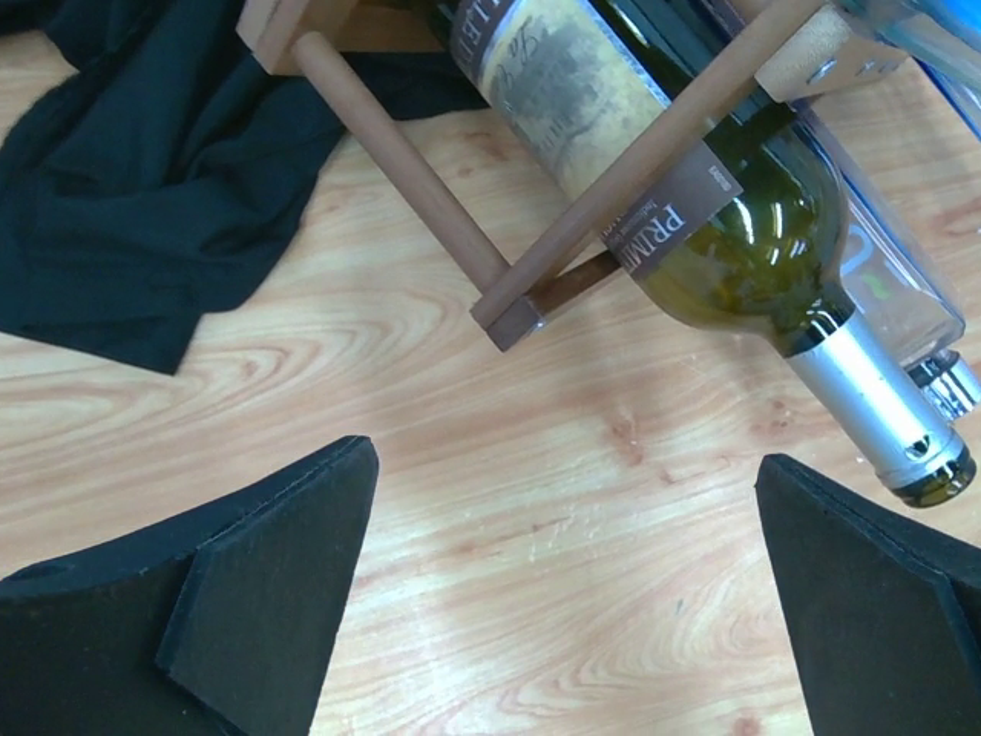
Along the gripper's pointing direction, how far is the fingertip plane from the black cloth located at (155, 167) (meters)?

About 0.180 m.

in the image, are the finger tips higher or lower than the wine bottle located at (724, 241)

Lower.

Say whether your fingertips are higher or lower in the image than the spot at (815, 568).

Higher.

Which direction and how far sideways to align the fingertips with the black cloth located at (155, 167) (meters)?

Left 0.191 m.

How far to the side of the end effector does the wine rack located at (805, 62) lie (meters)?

Right 0.051 m.

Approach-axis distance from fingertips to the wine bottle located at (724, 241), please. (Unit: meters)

About 0.076 m.

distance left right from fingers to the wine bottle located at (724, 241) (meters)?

Right 0.046 m.

